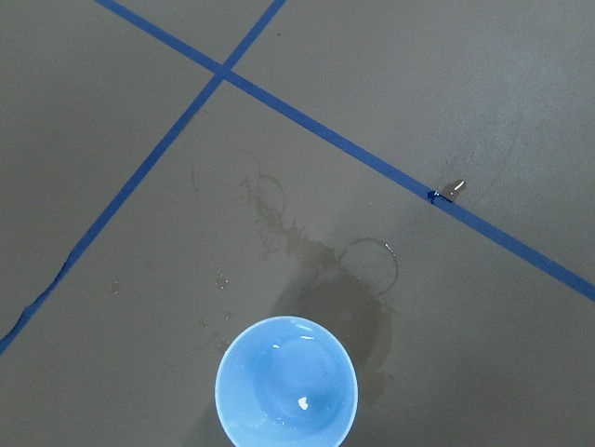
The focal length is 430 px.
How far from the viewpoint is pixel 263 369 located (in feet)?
0.977

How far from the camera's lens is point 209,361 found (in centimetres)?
32.0

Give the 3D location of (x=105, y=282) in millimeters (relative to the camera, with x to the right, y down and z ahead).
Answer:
(-155, 49, 346)

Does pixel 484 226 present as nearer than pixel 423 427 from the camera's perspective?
No

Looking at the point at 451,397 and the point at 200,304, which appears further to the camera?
the point at 200,304

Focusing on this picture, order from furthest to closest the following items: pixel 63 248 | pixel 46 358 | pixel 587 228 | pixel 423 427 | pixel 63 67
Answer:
pixel 63 67, pixel 63 248, pixel 46 358, pixel 587 228, pixel 423 427

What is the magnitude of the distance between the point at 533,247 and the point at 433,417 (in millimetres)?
141

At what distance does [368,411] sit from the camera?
298mm

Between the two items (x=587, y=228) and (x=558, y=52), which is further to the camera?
(x=558, y=52)

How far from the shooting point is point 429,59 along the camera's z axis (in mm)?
361

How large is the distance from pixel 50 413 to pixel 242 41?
344 mm

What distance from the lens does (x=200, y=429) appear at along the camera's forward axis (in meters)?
0.308

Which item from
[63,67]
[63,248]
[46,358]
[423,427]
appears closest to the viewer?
[423,427]

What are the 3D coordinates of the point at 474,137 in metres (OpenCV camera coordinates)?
(0.140, -0.067, 0.339)

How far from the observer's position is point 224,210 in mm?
349

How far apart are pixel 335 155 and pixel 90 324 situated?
0.237m

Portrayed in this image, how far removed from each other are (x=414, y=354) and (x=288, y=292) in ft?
0.329

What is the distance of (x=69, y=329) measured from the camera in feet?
1.115

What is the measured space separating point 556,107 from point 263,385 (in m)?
0.307

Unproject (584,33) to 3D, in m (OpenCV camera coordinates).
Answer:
(0.235, -0.154, 0.349)

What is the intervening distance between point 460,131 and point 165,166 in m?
0.246

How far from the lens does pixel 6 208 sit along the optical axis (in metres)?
0.375

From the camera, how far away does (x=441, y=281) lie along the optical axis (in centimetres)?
31.4
